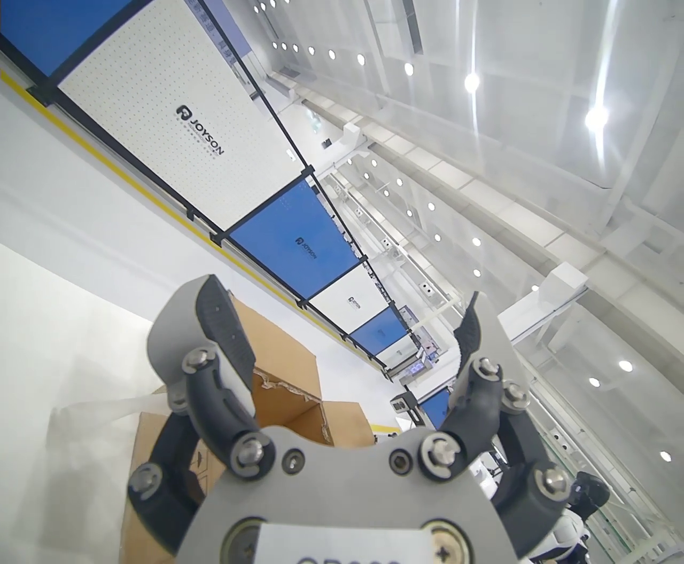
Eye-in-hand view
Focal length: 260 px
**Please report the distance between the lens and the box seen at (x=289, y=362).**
55 centimeters

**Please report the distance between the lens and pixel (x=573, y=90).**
399 centimeters

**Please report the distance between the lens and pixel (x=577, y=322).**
582 centimeters

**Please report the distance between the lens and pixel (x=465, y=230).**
733 centimeters

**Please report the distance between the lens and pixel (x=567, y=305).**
535 centimeters

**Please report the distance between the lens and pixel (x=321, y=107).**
846 centimeters

